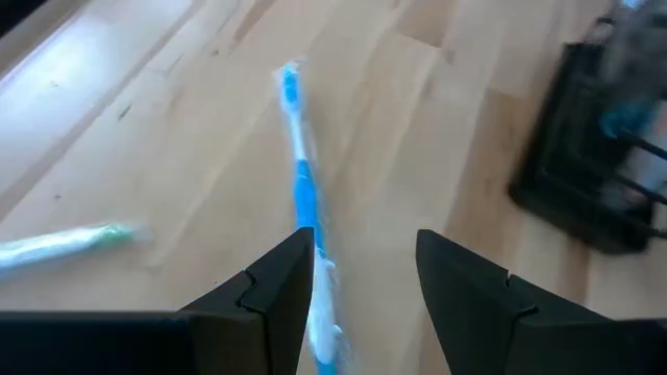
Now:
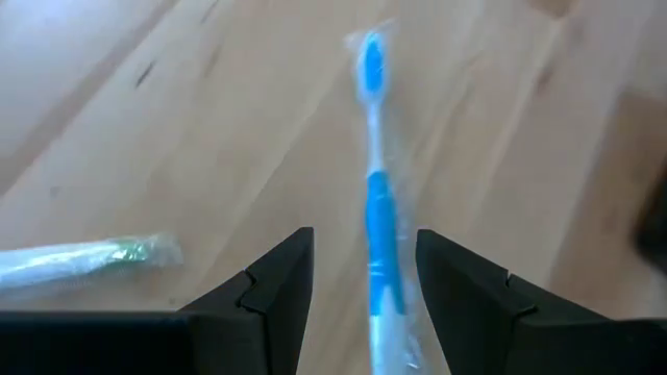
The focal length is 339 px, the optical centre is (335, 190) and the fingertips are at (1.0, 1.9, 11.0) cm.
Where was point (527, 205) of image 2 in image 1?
[423, 176]
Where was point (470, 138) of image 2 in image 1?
[373, 133]
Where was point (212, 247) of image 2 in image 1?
[175, 227]
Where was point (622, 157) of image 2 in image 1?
[494, 135]
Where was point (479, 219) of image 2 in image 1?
[386, 187]
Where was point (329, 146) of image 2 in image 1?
[264, 148]
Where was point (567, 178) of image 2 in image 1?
[452, 154]
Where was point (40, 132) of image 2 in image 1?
[45, 159]
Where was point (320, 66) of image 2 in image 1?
[254, 93]
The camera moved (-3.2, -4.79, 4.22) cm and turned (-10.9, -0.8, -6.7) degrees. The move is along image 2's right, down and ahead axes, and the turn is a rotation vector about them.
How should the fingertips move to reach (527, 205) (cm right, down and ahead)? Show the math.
Same point in image 1: (423, 176)
Lens distortion: small
Without the rotation = (423, 176) rotated by (10.9, 0.8, 6.7) degrees = (435, 121)
Parallax in x = 435 − 527 = -92 px
Pixels from centre = 435 − 335 = 100 px
Depth = (focal length × move right − pixels from centre × move ahead) / parallax = (339 × (-3.2) − 100 × 4.22) / (-92) = (-1084.8 − 422) / (-92) = -1506.8 / (-92) = 16.4 cm
Right of the camera = (x − centre x) × depth / focal length = (527 − 335) × 16.4 / 339 = 9.3 cm
Down from the camera = (y − centre y) × depth / focal length = (205 − 190) × 16.4 / 339 = 0.7 cm
Offset = (right, down, depth) − fingertips = (9.3, 0.7, 16.4) − (1.0, 1.9, 11.0) = (8.3, -1.2, 5.4) cm
Between the fingers? no
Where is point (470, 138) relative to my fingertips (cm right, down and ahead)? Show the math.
Same point in image 1: (373, 133)
Lens distortion: small
Without the rotation = (373, 133) rotated by (10.9, 0.8, 6.7) degrees = (391, 69)
Parallax in x = 391 − 470 = -79 px
Pixels from centre = 391 − 335 = 56 px
Depth = (focal length × move right − pixels from centre × move ahead) / parallax = (339 × (-3.2) − 56 × 4.22) / (-79) = (-1084.8 − 236.32) / (-79) = -1321.12 / (-79) = 16.7 cm
Right of the camera = (x − centre x) × depth / focal length = (470 − 335) × 16.7 / 339 = 6.7 cm
Down from the camera = (y − centre y) × depth / focal length = (138 − 190) × 16.7 / 339 = -2.6 cm
Offset = (right, down, depth) − fingertips = (6.7, -2.6, 16.7) − (1.0, 1.9, 11.0) = (5.7, -4.5, 5.7) cm
Between the fingers? no
